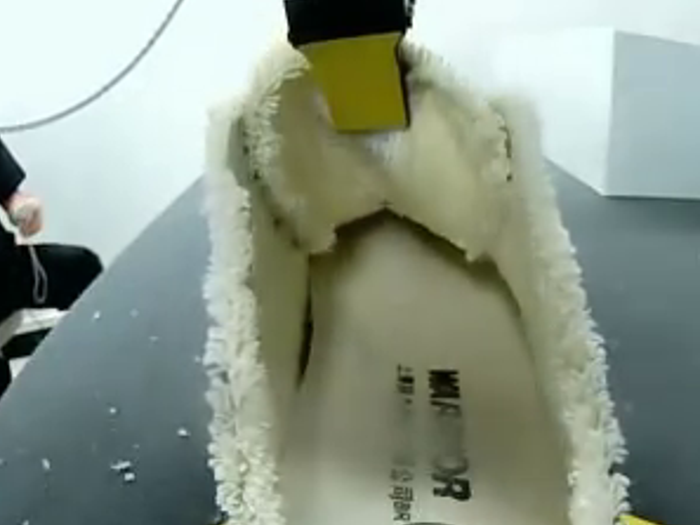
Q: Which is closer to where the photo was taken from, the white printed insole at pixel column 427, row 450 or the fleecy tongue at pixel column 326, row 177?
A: the white printed insole
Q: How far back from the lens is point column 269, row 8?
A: 134.8 cm
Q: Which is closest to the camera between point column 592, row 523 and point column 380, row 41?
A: point column 592, row 523
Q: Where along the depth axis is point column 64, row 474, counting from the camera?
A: 14.9 cm
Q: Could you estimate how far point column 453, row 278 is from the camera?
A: 13.8 cm
